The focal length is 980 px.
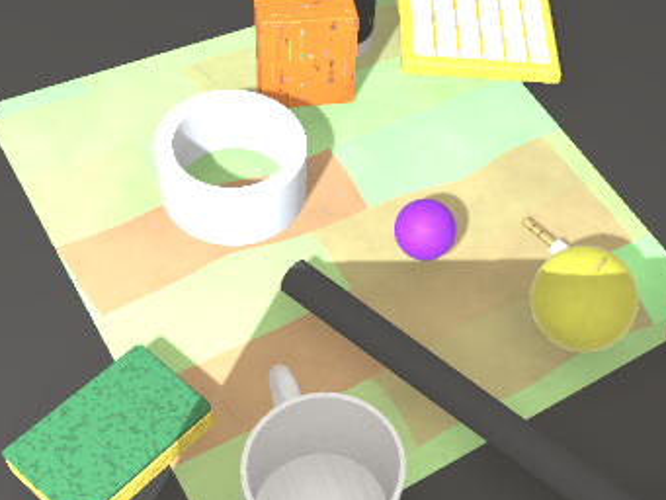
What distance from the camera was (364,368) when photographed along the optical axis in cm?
63.5

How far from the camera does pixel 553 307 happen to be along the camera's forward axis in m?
0.608

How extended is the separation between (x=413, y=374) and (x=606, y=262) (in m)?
0.143

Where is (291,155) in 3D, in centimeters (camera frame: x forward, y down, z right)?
(67.3, -6.4, -2.6)

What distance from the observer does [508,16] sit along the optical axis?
0.813 m

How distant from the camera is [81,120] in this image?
74.6 centimetres

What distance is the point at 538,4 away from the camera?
82.3cm

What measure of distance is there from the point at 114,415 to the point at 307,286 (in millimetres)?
140

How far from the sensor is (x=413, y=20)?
0.805m

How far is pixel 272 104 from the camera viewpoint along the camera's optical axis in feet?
2.294

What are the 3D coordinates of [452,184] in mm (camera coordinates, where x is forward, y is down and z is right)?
(727, -49, 89)

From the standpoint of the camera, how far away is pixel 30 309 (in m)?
0.654
